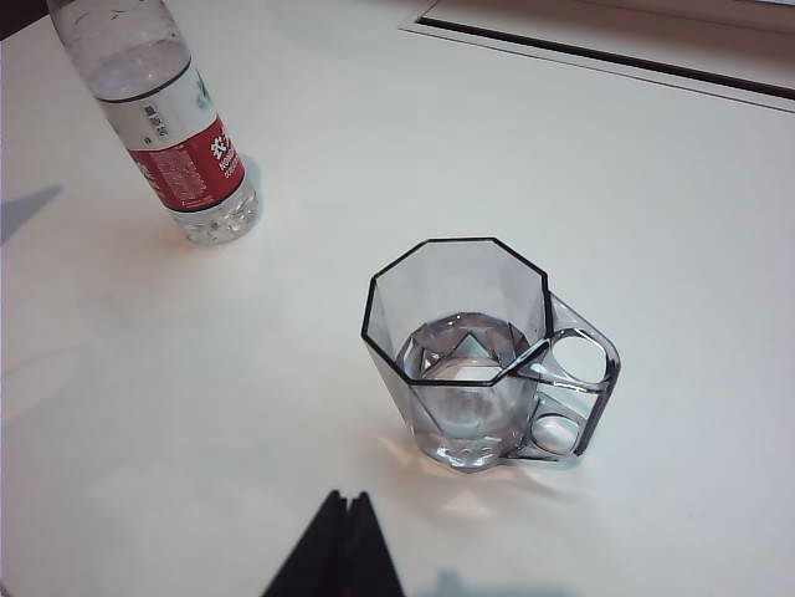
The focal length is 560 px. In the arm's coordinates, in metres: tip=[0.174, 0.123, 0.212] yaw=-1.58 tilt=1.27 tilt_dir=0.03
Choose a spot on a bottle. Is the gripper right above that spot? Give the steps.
Bottle: at (126, 46)
Spot straight below the gripper: below the picture
Gap right in the picture ≈ -0.154 m
Gap up in the picture ≈ 0.270 m
Picture right, in the arm's axes = (cos(yaw), sin(yaw)) = (cos(-1.58), sin(-1.58)) = (-0.009, -1.000)
Picture up, in the arm's axes = (-sin(yaw), cos(yaw)) = (1.000, -0.009)
Move = gap right × picture right + gap up × picture up = -0.154 × (-0.009, -1.000) + 0.270 × (1.000, -0.009) = (0.271, 0.152) m
New position = tip + move = (0.174, 0.123) + (0.271, 0.152) = (0.445, 0.275) m
Distance to move = √(0.271² + 0.152²) = 0.311 m
Lined up (within 0.02 m)? 0.311 ≥ 0.02, so no
